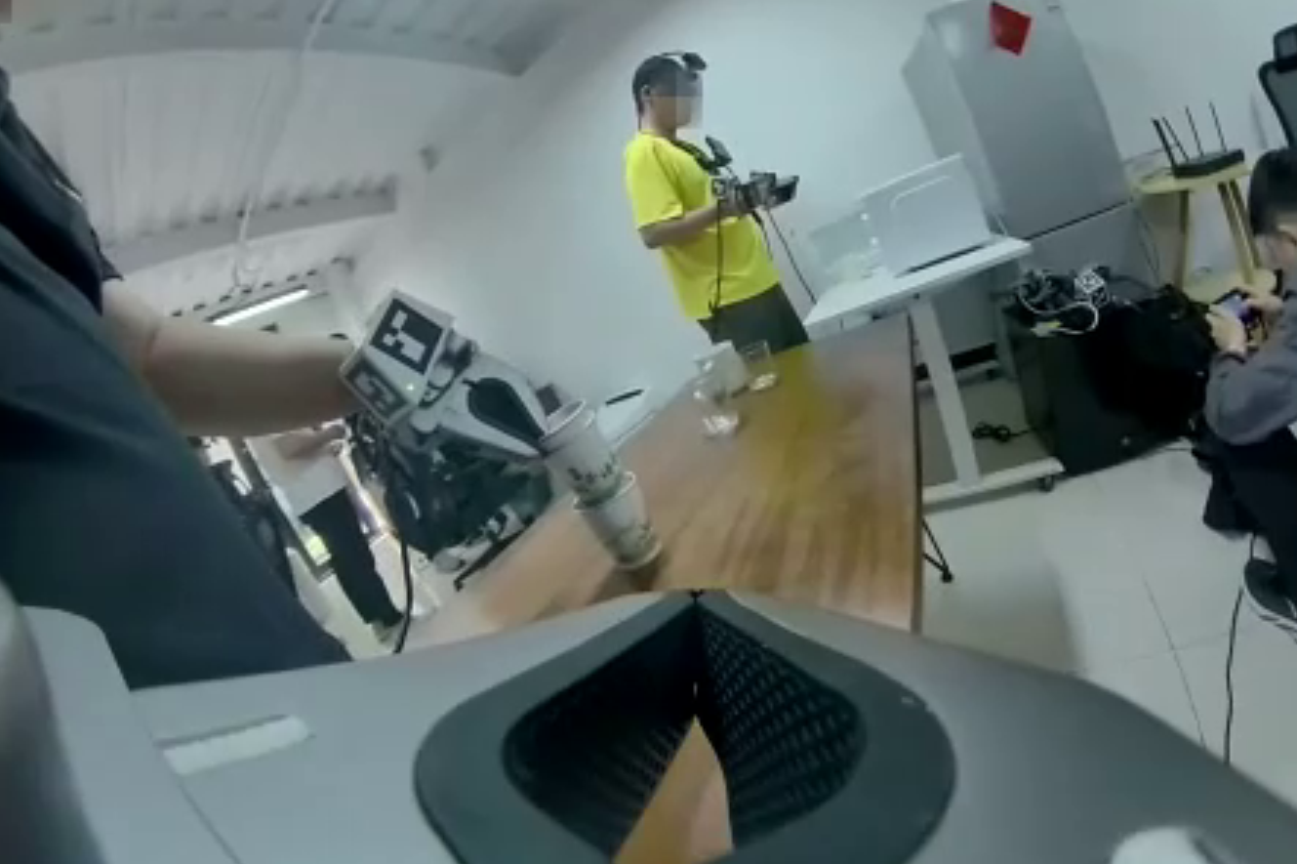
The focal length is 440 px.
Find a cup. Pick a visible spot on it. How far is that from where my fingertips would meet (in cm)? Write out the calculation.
Where the fingertips would meet: pixel (671, 582), depth ≈ 10.7 cm
Cup: pixel (578, 446), depth ≈ 41.4 cm
Ahead = object depth - fingertip depth = 41.4 - 10.7 = 30.7 cm
Right of the fingertips ≈ -10.9 cm
Down from the fingertips ≈ 1.7 cm
Distance = √(ahead² + right² + down²) = √(30.7² + (-10.9)² + 1.7²) = 32.6 cm
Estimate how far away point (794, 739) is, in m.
0.066
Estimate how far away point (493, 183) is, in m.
2.899
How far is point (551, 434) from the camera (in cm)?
40.6
